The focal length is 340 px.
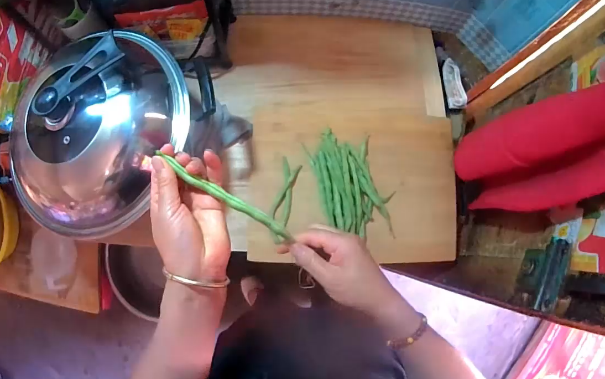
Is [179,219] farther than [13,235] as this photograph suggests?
No

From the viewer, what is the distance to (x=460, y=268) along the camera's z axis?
68.0cm

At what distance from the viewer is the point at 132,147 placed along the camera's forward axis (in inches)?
18.33

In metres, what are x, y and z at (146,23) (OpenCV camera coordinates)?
(-0.293, -0.316, 0.543)

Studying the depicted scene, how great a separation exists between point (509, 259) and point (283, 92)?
0.577 metres

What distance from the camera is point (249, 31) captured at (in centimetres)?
74.2

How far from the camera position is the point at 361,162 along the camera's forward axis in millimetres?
664

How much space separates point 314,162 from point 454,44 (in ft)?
1.819

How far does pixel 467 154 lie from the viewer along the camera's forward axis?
63.7 cm

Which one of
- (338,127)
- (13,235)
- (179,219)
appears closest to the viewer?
(179,219)

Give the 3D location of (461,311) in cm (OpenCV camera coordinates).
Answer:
(73.7, 55.8, 137.4)

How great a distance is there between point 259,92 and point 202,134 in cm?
16.1

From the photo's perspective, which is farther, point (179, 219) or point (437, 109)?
point (437, 109)

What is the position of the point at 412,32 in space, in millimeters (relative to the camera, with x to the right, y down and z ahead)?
(290, -398, 783)

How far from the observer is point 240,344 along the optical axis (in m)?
0.452

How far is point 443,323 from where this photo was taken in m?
1.404

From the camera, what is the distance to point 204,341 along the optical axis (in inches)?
11.66

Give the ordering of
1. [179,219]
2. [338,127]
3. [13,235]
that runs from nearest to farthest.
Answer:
[179,219]
[338,127]
[13,235]

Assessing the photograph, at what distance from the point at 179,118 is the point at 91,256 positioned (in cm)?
62.0

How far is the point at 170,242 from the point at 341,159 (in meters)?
0.431

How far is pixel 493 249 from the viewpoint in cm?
60.5

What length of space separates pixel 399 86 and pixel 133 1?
1.943ft
